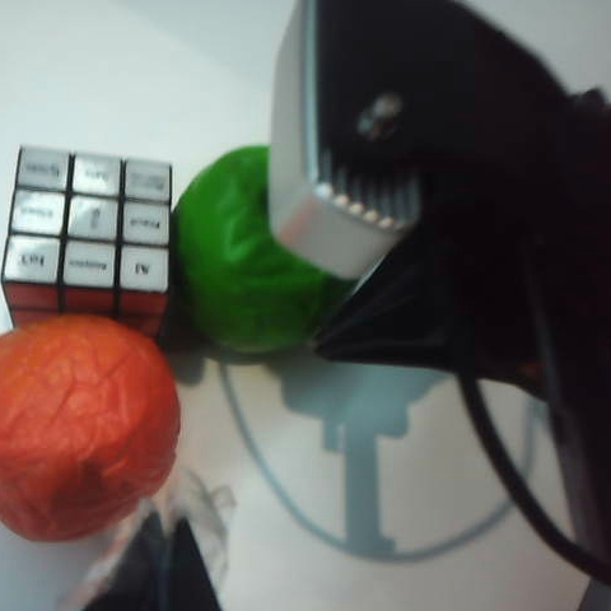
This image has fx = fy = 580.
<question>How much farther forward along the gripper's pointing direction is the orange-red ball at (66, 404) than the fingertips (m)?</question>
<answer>Roughly 0.066 m ahead of the tips.</answer>
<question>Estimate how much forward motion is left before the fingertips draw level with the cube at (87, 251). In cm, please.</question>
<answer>Looks like 12.0 cm.</answer>
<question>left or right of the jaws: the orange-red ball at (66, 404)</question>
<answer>Left, judging by the image.</answer>
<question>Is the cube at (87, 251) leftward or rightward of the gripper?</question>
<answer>Left!</answer>
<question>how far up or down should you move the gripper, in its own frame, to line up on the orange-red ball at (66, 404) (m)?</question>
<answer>The gripper should go 0.025 m down.</answer>
